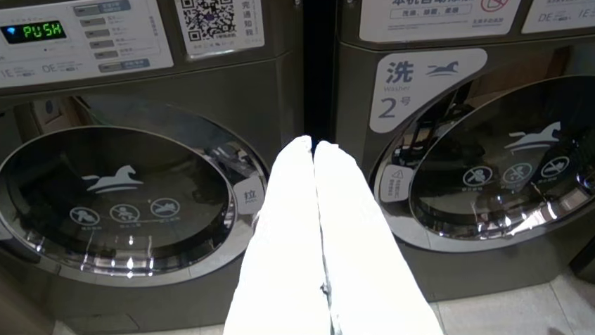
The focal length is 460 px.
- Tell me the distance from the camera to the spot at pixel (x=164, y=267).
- The depth is 0.945 meters.
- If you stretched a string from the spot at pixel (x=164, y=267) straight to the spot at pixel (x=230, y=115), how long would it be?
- Straight line: 0.429 meters.
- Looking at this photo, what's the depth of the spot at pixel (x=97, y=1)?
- 0.514 meters.
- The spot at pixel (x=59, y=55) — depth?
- Roughly 0.555 meters.
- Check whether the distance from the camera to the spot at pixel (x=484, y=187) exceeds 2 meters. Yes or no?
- no
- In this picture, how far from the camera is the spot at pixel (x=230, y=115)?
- Maybe 0.681 meters.
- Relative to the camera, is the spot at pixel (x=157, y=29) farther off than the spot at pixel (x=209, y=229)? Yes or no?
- no
